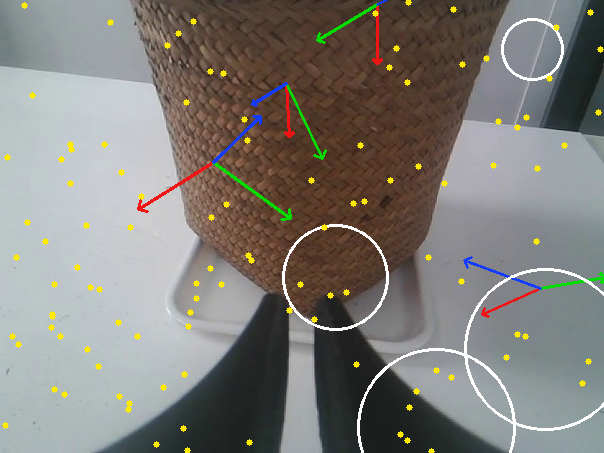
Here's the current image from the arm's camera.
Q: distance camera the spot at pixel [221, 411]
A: 6.9 cm
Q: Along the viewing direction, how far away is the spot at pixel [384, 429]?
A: 6.4 cm
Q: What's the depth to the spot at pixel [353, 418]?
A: 6.7 cm
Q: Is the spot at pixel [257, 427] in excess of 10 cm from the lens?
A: No
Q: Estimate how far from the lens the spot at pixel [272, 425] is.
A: 8.0 cm
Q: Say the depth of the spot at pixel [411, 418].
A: 6.7 cm
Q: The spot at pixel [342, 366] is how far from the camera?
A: 8.3 cm
